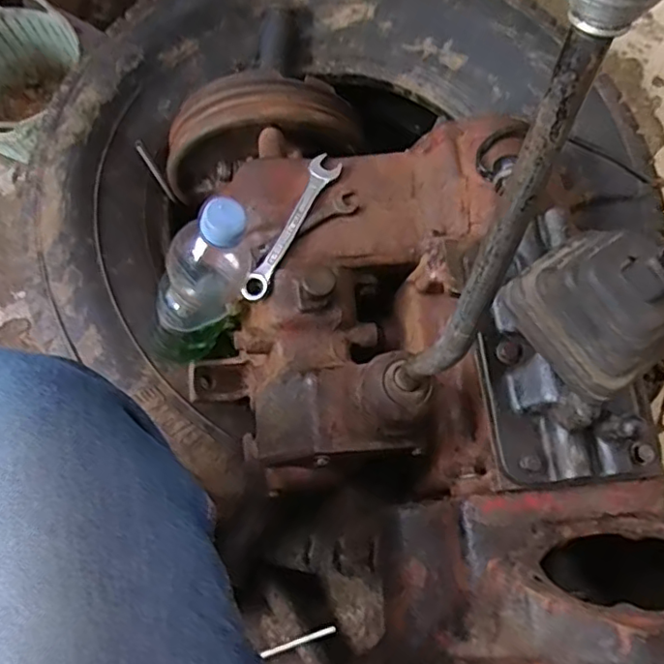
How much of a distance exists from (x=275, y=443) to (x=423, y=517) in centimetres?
12.9

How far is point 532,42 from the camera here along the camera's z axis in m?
0.65

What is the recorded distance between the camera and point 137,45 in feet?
2.16

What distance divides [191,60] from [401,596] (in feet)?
1.96

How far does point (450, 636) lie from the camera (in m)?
0.41

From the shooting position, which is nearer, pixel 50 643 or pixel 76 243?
pixel 50 643

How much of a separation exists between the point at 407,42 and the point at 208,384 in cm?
43.6

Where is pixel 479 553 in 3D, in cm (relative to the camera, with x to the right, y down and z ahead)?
(10.8, 16.2, 44.3)

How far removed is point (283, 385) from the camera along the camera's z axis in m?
0.50

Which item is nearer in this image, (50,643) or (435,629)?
(50,643)

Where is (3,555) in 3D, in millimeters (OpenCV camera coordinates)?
(-140, 95, 257)

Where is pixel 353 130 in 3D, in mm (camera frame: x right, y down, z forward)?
(22, -205, 614)

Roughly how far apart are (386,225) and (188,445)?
0.953ft

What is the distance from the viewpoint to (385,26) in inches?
26.58

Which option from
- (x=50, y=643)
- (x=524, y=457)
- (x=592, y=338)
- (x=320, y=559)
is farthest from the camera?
(x=320, y=559)

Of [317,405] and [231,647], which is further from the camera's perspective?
[317,405]

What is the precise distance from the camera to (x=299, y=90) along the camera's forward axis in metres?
0.59

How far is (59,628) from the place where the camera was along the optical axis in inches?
10.26

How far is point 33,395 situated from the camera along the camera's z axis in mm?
286

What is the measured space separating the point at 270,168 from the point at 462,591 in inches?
15.31

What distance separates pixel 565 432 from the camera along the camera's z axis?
444 mm

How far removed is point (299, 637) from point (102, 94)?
644 millimetres

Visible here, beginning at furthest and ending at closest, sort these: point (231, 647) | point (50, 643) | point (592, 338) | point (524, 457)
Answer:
point (524, 457) > point (592, 338) > point (231, 647) > point (50, 643)
